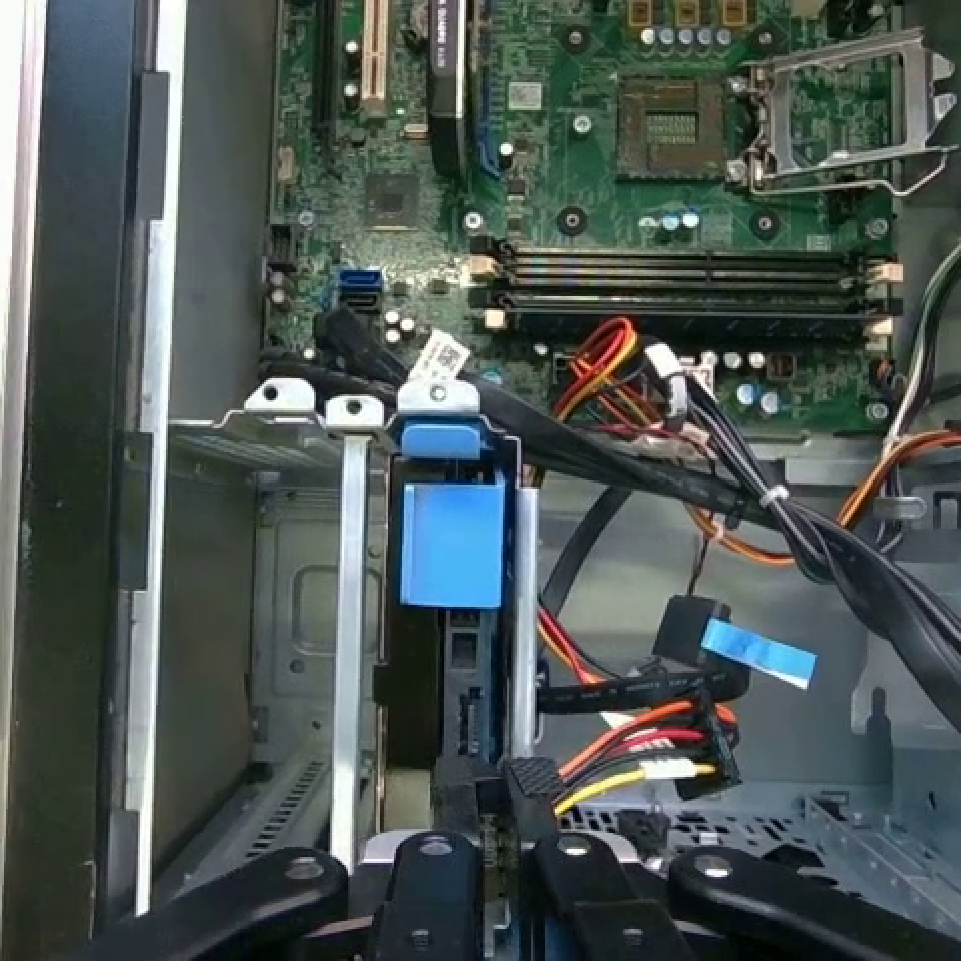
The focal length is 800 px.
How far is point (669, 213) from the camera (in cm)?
30.9
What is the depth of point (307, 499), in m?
0.324
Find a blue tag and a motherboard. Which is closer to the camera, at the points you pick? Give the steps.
Blue tag: at (775, 659), depth ≈ 17.3 cm
Motherboard: at (509, 175), depth ≈ 31.4 cm
Depths: 17.3 < 31.4
Closer to the camera: blue tag
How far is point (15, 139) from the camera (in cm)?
34.2
